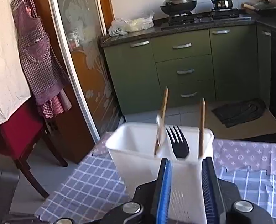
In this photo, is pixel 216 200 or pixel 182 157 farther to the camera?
pixel 182 157

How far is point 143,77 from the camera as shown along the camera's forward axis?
1.848m

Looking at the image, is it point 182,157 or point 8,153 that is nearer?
point 182,157

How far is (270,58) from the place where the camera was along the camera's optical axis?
1.343m

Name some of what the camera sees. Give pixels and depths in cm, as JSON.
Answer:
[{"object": "fork", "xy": [177, 141], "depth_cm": 30.3}]

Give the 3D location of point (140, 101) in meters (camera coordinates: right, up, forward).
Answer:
(0.019, 0.094, 1.982)

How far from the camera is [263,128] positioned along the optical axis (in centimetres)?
150.3

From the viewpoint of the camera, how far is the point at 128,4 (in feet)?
6.651

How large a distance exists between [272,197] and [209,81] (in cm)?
158.2

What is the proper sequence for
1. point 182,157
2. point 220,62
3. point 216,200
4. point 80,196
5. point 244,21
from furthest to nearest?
point 220,62, point 244,21, point 80,196, point 182,157, point 216,200

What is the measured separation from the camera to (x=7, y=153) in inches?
48.69

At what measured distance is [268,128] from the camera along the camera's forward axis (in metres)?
1.473

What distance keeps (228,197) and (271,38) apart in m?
1.546

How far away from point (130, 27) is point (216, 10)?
778 millimetres

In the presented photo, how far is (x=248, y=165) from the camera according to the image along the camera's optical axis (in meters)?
0.388

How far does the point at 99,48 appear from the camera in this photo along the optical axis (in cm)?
175.9

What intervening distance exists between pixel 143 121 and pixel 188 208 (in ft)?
5.708

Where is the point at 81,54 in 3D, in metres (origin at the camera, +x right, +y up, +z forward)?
(-0.401, 0.391, 1.436)
